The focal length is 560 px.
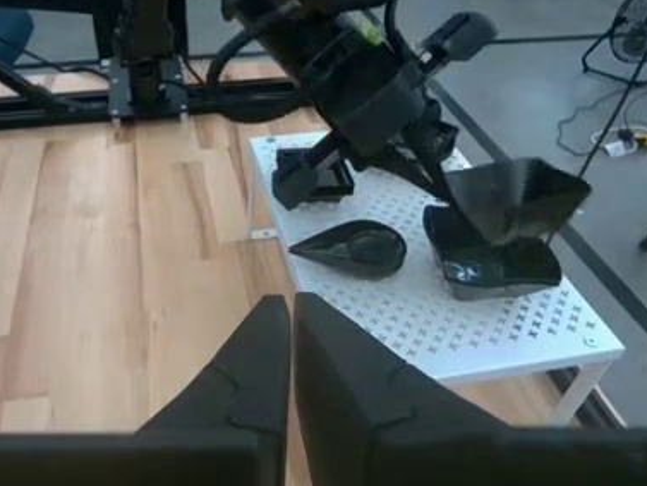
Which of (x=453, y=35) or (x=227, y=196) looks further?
(x=227, y=196)

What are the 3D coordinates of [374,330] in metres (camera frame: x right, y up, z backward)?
(0.036, -0.064, -0.423)

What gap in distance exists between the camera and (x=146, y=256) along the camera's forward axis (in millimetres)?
635

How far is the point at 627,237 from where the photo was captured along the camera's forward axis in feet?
7.231

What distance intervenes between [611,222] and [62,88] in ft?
6.755

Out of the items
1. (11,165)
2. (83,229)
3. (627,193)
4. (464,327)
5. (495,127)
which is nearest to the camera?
(464,327)

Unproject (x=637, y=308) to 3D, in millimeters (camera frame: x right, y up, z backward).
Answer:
(987, -205, -1943)

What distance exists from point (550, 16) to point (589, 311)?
12.707 ft

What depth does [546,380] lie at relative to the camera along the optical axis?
57.4 cm

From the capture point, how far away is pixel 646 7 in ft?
10.077

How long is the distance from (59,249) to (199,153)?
0.851ft

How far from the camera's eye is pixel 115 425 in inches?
18.97

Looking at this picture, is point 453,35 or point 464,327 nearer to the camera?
point 453,35

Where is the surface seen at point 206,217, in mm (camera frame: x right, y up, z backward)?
(-151, 33, -695)

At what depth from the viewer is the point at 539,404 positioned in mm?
554

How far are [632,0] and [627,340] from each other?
2059mm

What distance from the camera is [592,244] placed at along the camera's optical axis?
2.151 m

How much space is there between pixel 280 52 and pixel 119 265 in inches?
14.32

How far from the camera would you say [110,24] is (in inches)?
44.97

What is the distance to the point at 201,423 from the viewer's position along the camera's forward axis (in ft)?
0.191

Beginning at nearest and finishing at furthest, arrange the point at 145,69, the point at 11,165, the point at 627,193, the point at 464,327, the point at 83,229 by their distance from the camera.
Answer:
the point at 464,327
the point at 83,229
the point at 11,165
the point at 145,69
the point at 627,193

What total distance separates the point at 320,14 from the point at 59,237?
0.466 m

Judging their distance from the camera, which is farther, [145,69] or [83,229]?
[145,69]
